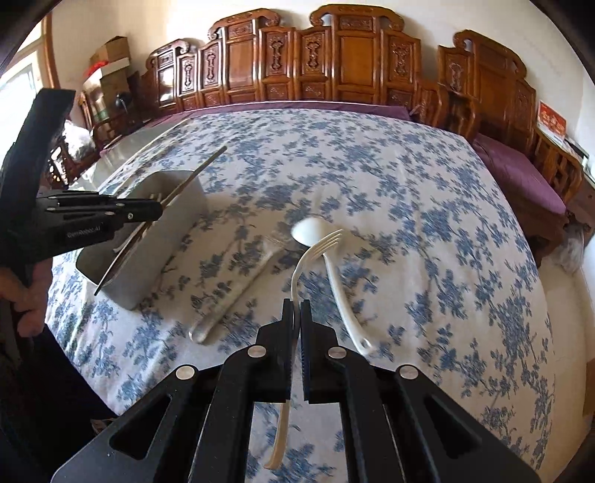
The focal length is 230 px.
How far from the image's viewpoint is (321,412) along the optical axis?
0.487 ft

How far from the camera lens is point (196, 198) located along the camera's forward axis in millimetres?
292

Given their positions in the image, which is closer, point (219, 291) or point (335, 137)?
point (219, 291)

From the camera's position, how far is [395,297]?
210 mm

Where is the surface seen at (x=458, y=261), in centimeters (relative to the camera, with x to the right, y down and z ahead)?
(19.8, 1.2, 22.8)

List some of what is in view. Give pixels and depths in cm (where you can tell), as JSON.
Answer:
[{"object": "bright window", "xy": [22, 86]}, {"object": "metal tray", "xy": [156, 238], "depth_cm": 23.4}, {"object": "white spoon", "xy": [331, 267], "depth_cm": 22.6}]

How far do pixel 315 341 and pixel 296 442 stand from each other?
12.2cm

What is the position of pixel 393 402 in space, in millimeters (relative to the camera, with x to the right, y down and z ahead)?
(34, 53, 61)

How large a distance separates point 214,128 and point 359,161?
45.0 centimetres

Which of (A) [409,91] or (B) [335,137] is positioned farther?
(A) [409,91]

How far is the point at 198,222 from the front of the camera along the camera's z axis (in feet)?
0.995

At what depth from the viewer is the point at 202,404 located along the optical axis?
63 millimetres

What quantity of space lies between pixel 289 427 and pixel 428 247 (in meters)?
0.243

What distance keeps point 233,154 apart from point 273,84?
1.032 metres

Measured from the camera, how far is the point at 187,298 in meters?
0.225

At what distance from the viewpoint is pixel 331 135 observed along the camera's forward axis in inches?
18.18

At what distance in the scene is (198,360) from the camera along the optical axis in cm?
18.1

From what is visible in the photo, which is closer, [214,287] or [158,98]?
[214,287]
